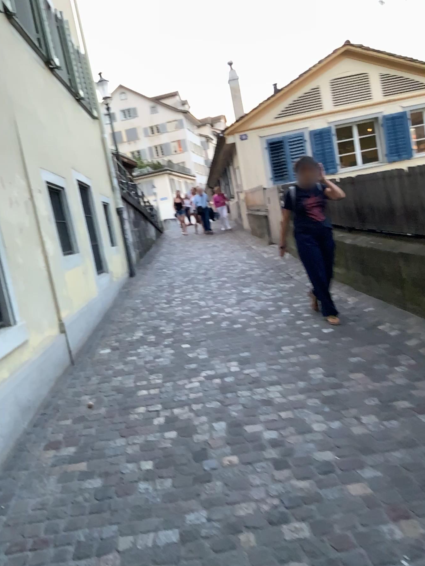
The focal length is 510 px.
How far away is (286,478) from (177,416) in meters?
1.00

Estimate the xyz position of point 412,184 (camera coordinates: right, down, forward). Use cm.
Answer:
(169, -84, 430)

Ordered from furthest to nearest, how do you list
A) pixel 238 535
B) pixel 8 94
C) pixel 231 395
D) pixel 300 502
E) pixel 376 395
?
pixel 8 94 > pixel 231 395 > pixel 376 395 > pixel 300 502 > pixel 238 535

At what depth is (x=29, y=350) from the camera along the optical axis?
3.82 meters

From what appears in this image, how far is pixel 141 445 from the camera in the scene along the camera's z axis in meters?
2.89

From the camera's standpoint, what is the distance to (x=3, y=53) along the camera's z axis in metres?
4.43

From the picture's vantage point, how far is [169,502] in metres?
2.33

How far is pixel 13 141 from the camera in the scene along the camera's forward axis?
4.34 metres

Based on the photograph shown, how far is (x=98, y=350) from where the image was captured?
4910 mm

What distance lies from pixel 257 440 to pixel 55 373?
213cm

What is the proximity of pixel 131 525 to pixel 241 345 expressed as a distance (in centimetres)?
242

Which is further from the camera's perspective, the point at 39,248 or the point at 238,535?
the point at 39,248

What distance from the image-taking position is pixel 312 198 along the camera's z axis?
4799 mm

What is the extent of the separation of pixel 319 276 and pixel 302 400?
1923mm

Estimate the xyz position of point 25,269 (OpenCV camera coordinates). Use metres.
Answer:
(-1.52, -0.11, 4.11)

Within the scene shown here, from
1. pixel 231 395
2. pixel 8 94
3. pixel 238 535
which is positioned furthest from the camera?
pixel 8 94

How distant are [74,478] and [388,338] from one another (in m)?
2.64

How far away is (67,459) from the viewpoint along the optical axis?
284 cm

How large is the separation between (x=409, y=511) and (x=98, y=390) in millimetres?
2430

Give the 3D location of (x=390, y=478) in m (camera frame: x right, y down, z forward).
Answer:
(0.79, 0.87, 2.27)

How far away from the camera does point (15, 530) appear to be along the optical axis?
2.26 m

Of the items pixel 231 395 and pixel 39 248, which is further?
pixel 39 248
